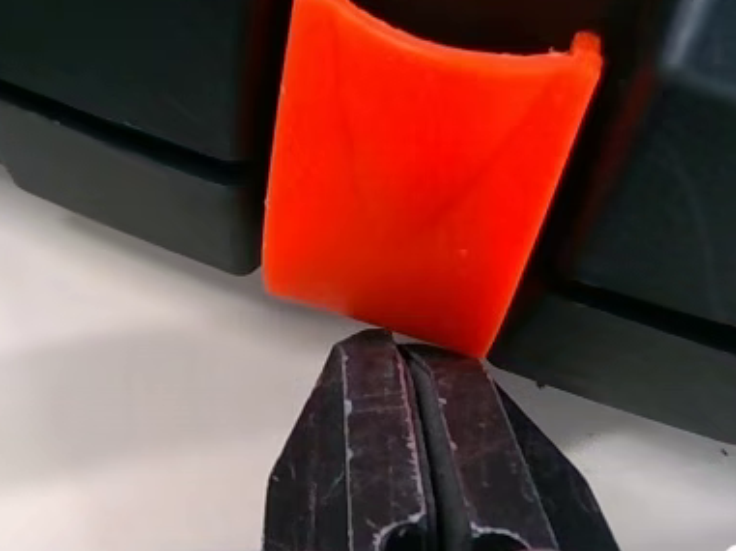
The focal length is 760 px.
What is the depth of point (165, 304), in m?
0.112
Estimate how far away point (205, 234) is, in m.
0.099
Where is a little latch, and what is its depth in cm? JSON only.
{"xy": [425, 171], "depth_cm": 7.0}
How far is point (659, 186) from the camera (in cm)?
6.4
